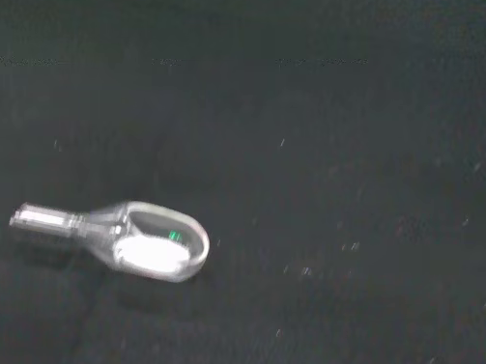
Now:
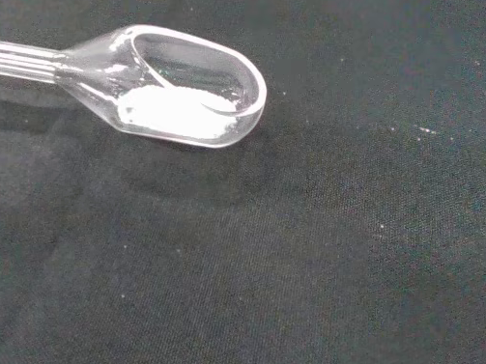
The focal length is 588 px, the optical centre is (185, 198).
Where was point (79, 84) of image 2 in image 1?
[88, 239]
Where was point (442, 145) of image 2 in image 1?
[314, 280]
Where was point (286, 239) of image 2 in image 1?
[222, 340]
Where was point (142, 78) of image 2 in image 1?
[130, 234]
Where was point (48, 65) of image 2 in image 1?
[67, 226]
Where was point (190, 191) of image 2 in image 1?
[162, 309]
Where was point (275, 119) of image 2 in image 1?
[214, 260]
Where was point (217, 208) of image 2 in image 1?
[179, 320]
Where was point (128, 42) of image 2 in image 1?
[121, 210]
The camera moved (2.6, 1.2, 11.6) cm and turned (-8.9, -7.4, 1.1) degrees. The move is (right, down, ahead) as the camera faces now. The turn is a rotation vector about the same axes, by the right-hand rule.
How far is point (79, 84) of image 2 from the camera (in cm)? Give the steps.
Same point in image 1: (88, 239)
Lens distortion: small
Without the rotation = (88, 239) rotated by (8.9, 7.4, -1.1) degrees = (165, 149)
Disparity in x = 165 - 79 = 86 px
Pixels from centre = 165 - 185 = -20 px
Depth = (focal length * move right - pixels from centre * move ahead) / disparity = (588 * 2.6 - (-20) * 11.6) / 86 = (1528.8 - (-232)) / 86 = 1760.8 / 86 = 20.5 cm
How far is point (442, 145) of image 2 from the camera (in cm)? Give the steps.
Same point in image 1: (314, 280)
Lens distortion: small
Without the rotation = (314, 280) rotated by (8.9, 7.4, -1.1) degrees = (396, 186)
Disparity in x = 396 - 442 = -46 px
Pixels from centre = 396 - 185 = 211 px
Depth = (focal length * move right - pixels from centre * move ahead) / disparity = (588 * 2.6 - 211 * 11.6) / (-46) = (1528.8 - 2447.6) / (-46) = -918.8 / (-46) = 20.0 cm
